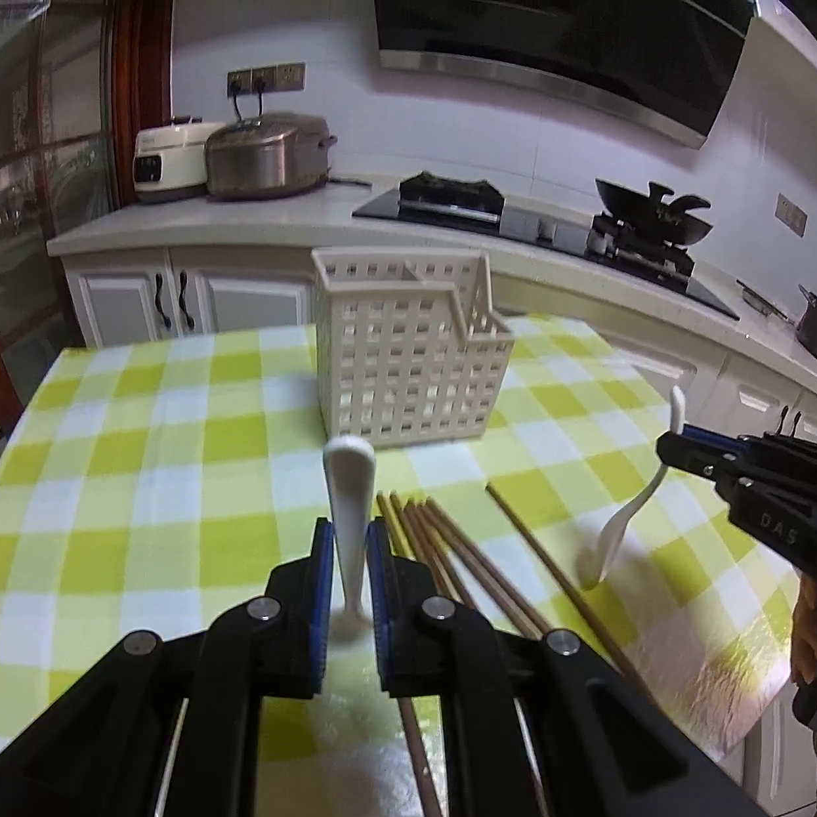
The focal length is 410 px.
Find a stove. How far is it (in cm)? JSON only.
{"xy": [451, 198], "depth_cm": 70.4}
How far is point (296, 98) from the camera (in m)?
0.884
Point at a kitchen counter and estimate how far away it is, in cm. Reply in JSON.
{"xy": [289, 218], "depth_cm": 62.8}
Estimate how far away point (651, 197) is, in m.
0.605
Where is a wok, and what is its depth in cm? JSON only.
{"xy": [653, 209], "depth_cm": 54.6}
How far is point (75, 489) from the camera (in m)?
0.288
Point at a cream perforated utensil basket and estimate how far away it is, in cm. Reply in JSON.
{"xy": [411, 355], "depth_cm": 27.9}
